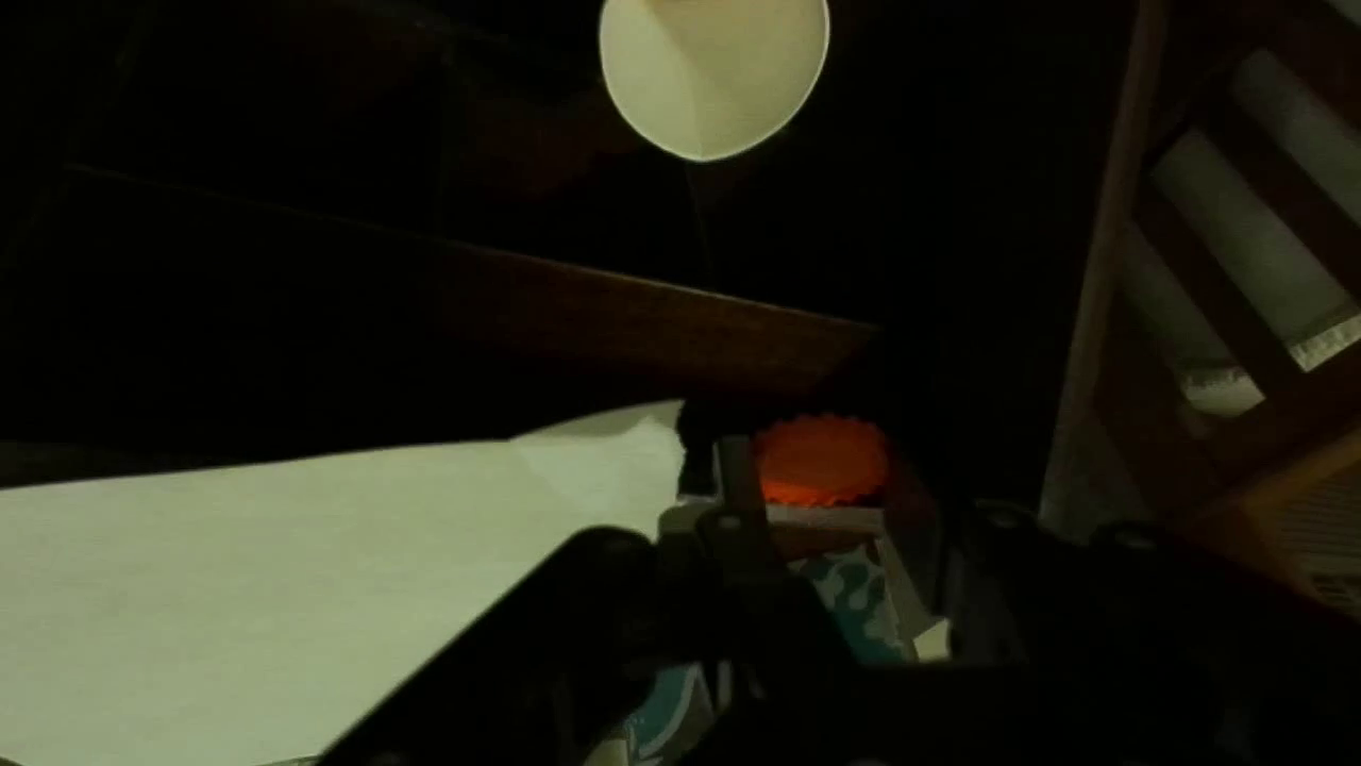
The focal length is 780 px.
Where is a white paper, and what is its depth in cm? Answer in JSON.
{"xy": [229, 597], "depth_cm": 25.2}
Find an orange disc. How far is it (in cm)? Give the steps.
Position in the image: (820, 453)
Edge pixels: (819, 416), (823, 505)
Apparent size = sqrt((823 - 819)**2 + (505 - 416)**2) = 89 px
Physical size ~ 1.9 cm
Distance = focal length * physical size / apparent size = 780 * 1.9 / 89 = 16.7 cm
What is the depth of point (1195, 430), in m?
0.785
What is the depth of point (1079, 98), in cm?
32.9
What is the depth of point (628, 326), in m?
0.352
